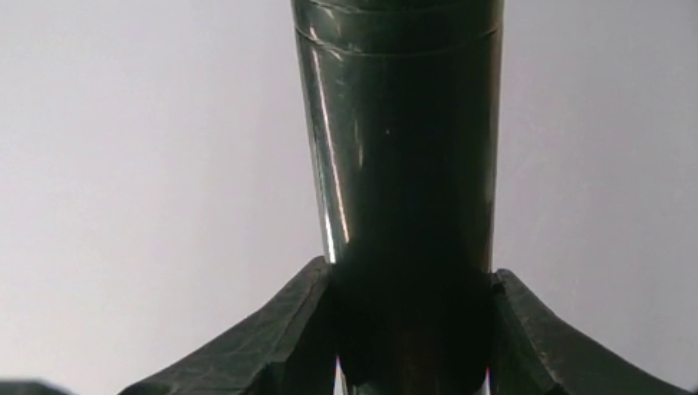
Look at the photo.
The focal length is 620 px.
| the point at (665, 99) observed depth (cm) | 76.4 |
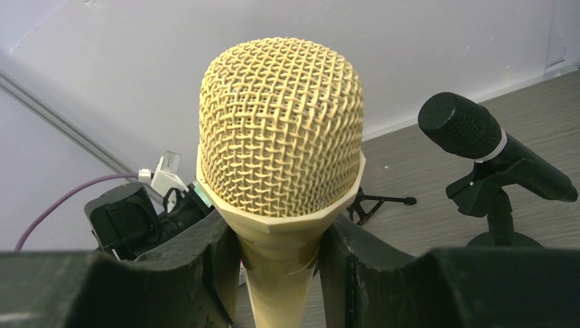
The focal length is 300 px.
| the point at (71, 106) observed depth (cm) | 80.1 |
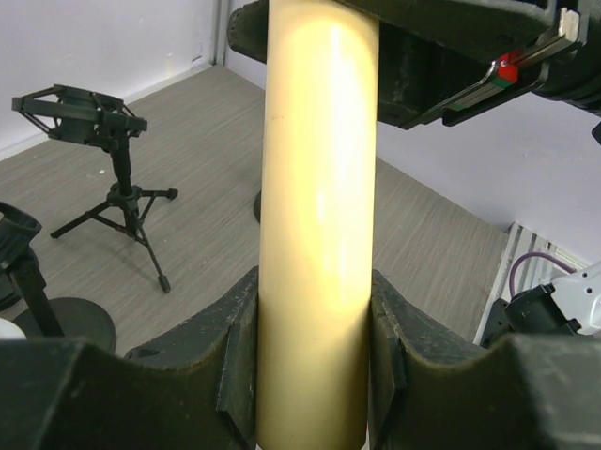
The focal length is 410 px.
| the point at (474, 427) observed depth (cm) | 4.3 |
